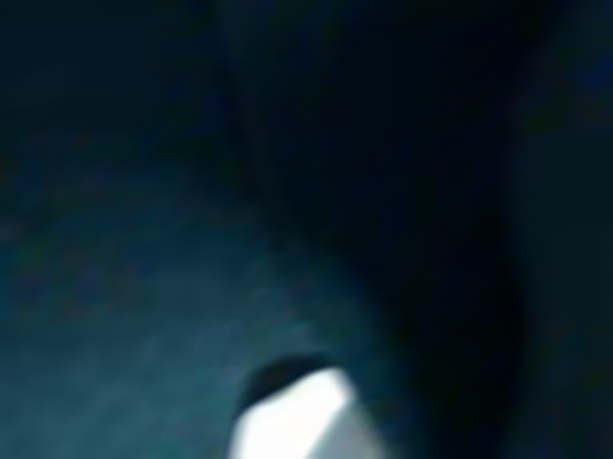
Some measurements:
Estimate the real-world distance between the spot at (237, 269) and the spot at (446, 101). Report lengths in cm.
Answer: about 3.0 centimeters
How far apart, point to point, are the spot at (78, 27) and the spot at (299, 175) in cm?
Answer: about 2.7 centimeters
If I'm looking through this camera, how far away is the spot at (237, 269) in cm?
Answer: about 10.8 centimeters
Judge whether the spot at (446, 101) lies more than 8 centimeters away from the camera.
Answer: yes
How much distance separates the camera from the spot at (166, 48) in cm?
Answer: about 10.2 centimeters
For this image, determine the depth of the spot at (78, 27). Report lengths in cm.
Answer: about 9.9 centimeters
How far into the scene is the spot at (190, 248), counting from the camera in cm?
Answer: about 10.6 centimeters
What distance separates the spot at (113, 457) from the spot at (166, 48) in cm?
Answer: about 4.6 centimeters
